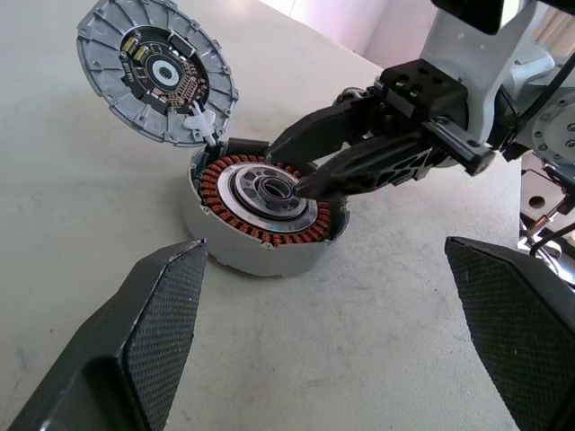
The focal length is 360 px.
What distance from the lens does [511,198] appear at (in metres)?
0.378

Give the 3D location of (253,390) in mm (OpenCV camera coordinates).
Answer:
(-14, 69, 140)

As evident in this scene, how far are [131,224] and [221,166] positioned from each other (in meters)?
0.056

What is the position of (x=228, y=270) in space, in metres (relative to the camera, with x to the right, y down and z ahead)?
(-0.030, 0.027, 0.179)

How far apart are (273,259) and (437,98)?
0.367ft

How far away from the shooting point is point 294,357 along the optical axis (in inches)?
6.17

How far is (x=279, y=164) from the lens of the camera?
0.719ft

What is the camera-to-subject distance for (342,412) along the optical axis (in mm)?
146

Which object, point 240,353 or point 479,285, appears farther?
point 240,353

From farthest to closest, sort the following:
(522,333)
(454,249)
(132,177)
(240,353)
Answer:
1. (132,177)
2. (240,353)
3. (454,249)
4. (522,333)

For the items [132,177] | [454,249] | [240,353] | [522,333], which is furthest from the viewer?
[132,177]

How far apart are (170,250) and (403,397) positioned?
134mm

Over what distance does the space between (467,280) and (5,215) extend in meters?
0.180

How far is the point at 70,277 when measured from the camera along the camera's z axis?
0.473ft

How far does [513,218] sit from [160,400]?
0.369 metres

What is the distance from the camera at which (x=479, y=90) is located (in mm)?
176

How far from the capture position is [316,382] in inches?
5.98

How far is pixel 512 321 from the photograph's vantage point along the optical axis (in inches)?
2.84

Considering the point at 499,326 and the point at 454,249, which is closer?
the point at 499,326

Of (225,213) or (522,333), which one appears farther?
(225,213)

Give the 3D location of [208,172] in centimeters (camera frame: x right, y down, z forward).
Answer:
(-4.2, -2.3, 18.9)

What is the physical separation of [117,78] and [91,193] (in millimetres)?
58

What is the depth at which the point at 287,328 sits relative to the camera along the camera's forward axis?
6.58 inches
